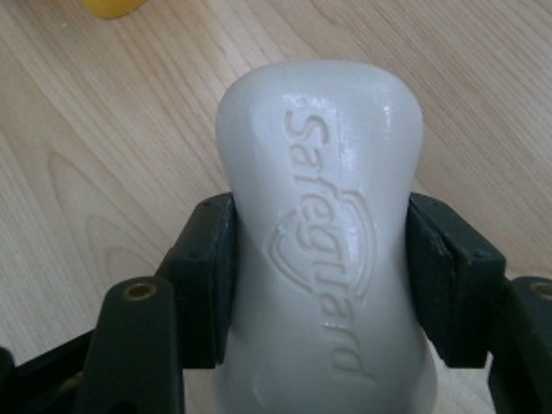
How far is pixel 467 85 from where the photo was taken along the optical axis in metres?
0.165

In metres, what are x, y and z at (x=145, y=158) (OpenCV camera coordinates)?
(-0.051, -0.019, 0.156)

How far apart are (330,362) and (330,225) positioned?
0.080 ft

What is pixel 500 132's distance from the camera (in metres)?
0.160

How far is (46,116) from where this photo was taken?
0.522 ft

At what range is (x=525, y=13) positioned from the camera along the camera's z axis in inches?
6.81

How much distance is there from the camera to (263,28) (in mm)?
170

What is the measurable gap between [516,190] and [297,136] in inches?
4.82

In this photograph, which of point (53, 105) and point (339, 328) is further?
point (53, 105)

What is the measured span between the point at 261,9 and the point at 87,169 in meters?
0.100

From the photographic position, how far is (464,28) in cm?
17.1

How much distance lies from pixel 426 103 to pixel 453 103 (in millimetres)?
12

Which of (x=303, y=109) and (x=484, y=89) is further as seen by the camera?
(x=484, y=89)

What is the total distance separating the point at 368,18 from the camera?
0.171m

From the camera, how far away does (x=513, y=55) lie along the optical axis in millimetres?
168

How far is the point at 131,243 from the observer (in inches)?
5.84

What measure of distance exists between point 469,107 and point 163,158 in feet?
0.419

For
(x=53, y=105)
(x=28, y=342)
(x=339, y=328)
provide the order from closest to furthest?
(x=339, y=328) < (x=28, y=342) < (x=53, y=105)

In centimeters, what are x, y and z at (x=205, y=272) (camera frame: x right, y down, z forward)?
(-1.1, 1.1, 6.4)

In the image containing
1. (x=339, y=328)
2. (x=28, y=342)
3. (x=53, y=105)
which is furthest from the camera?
(x=53, y=105)

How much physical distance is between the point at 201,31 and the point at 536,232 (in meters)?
0.160

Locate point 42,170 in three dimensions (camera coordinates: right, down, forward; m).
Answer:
(-0.090, -0.014, 0.154)

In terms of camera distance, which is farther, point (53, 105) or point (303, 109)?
point (53, 105)
